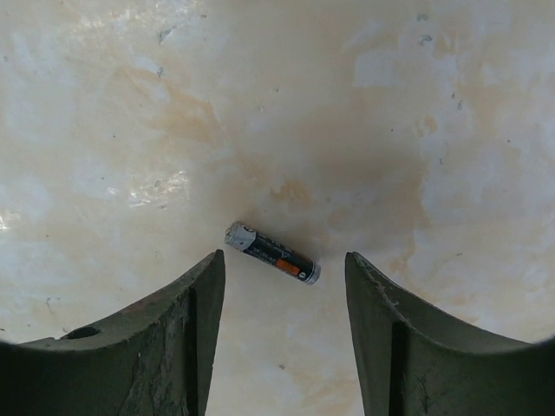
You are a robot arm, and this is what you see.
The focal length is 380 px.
Question: For this image, determine the depth of the spot at pixel (212, 329).
Answer: 4.9 inches

Question: For this image, determine the depth of the spot at pixel (499, 246).
Answer: 6.6 inches

Question: For this image, determine the depth of the spot at pixel (122, 119).
Answer: 5.3 inches

Question: For this image, determine the depth of the spot at pixel (473, 153).
Answer: 5.8 inches

Question: For this image, determine the depth of the spot at pixel (477, 94).
Answer: 5.4 inches

